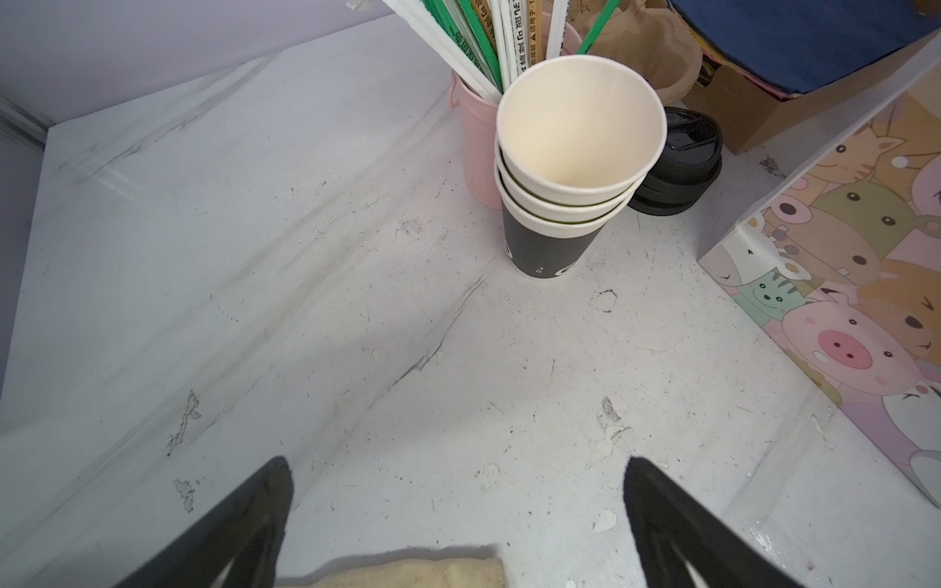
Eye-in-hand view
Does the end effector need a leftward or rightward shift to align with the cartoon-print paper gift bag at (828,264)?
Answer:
Right.
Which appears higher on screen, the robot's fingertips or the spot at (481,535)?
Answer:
The robot's fingertips.
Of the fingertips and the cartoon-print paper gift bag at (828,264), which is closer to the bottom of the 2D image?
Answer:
The fingertips.
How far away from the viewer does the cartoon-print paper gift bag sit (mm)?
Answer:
About 200mm.
